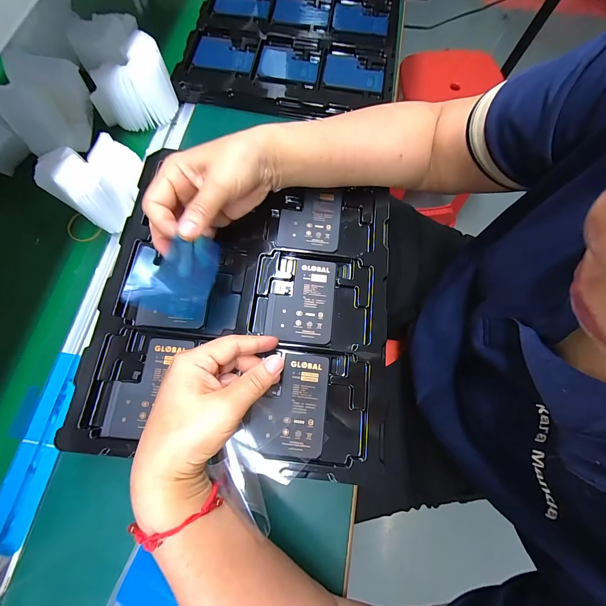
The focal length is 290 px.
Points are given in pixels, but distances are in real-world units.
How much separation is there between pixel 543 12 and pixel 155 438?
4.614ft

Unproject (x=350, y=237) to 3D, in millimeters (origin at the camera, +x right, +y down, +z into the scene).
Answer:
(54, -75, 335)

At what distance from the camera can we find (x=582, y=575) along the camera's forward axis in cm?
15.0

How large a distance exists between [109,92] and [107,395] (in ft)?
1.227

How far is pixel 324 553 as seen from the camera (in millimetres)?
281

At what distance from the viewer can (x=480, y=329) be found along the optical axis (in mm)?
275

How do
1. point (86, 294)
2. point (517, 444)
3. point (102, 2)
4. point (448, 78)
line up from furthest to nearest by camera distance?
1. point (448, 78)
2. point (102, 2)
3. point (86, 294)
4. point (517, 444)

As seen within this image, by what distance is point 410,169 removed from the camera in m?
0.318

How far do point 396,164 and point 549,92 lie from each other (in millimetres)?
125

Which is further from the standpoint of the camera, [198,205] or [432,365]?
[432,365]

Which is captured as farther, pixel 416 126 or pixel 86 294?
pixel 86 294

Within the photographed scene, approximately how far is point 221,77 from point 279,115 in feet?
0.344

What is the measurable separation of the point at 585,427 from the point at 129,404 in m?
0.326

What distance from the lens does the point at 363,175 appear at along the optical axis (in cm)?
31.0

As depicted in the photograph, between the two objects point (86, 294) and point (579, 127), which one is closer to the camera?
point (579, 127)

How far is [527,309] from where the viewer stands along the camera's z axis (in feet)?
0.747

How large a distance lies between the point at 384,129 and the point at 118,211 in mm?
306

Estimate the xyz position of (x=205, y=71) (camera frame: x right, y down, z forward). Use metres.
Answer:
(-0.145, -0.346, 0.440)

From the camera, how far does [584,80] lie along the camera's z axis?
0.192 metres

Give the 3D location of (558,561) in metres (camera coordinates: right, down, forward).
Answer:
(0.140, 0.141, 0.161)

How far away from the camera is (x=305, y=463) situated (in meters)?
0.252

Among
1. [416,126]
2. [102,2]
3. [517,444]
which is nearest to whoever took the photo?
[517,444]

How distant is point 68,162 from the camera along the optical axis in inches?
12.66
